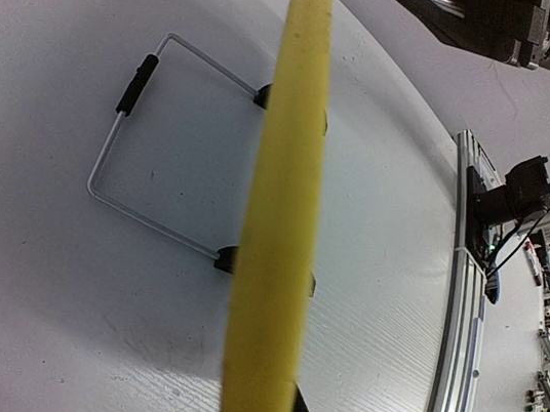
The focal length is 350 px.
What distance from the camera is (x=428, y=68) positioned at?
1.910 feet

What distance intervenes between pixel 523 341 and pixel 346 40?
0.701m

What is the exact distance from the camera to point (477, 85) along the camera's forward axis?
22.31 inches

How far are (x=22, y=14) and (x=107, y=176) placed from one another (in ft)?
0.503

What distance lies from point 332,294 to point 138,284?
165 millimetres

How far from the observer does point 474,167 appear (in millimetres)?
588

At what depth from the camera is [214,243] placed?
237 millimetres

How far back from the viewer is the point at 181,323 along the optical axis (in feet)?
0.666

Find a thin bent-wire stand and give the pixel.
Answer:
(92, 181)

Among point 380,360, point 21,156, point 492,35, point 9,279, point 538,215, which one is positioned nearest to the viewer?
point 9,279

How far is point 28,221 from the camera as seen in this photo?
0.164 metres

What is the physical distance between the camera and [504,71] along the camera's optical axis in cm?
52.5

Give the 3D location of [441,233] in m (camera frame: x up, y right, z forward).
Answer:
(-0.039, 0.239, 0.462)

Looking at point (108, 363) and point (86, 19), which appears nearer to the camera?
point (108, 363)

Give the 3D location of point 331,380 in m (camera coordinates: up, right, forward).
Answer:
(-0.143, 0.047, 0.260)

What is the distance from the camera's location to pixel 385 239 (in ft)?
1.193

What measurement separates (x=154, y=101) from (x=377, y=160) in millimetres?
269

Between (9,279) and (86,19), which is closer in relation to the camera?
(9,279)
